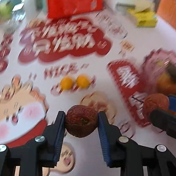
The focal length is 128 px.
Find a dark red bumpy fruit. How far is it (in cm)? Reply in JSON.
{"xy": [81, 123], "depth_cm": 10.2}
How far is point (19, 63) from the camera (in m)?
0.36
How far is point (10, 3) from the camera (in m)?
0.46
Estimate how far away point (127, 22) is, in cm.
52.5
